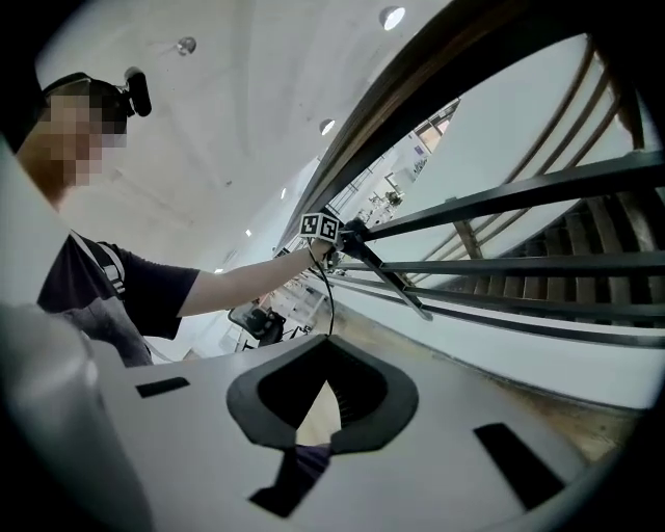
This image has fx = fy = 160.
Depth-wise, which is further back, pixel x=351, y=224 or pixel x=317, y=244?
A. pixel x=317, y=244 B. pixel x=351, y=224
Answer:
B
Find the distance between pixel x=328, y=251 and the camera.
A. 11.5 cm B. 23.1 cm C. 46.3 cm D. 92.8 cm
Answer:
C
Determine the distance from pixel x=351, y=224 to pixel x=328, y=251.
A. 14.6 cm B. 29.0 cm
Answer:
A
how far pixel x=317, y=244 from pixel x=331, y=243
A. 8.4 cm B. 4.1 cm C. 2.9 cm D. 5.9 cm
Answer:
B
